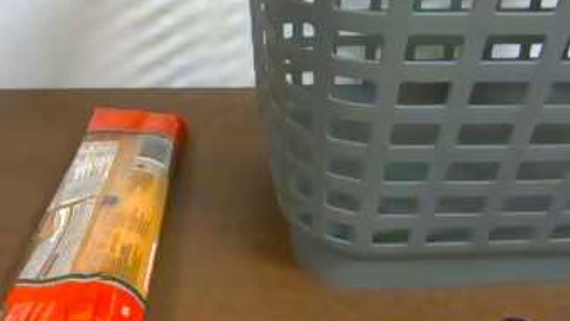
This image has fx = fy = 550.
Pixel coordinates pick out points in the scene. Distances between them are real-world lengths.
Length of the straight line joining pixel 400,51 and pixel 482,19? 3.5 centimetres
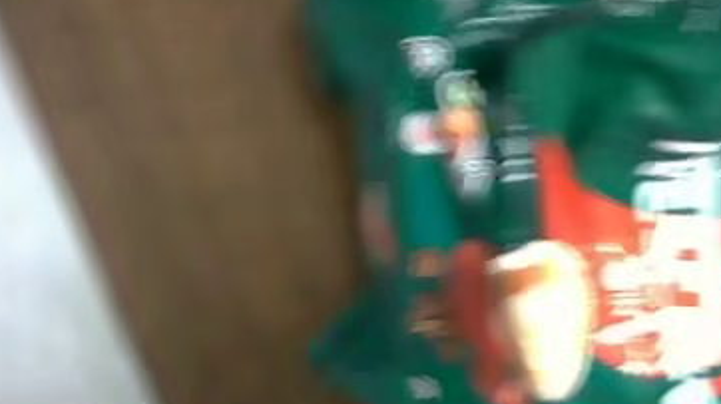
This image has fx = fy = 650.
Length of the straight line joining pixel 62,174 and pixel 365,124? 25.3 centimetres
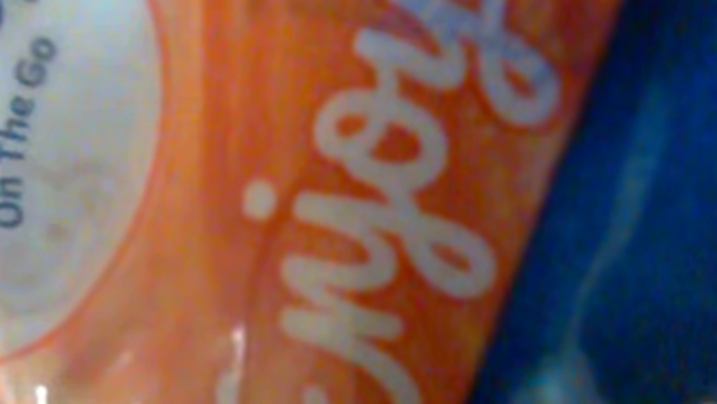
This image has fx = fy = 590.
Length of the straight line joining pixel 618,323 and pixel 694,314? 1.2 centimetres
